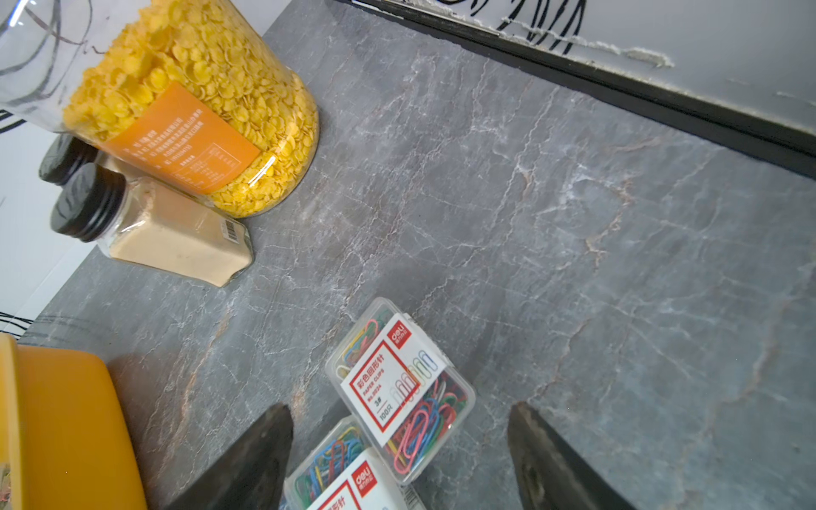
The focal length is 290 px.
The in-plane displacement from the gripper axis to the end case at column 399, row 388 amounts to 1 millimetre to the left and 27 millimetres down.
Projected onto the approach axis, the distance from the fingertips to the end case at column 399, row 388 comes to 33 millimetres.
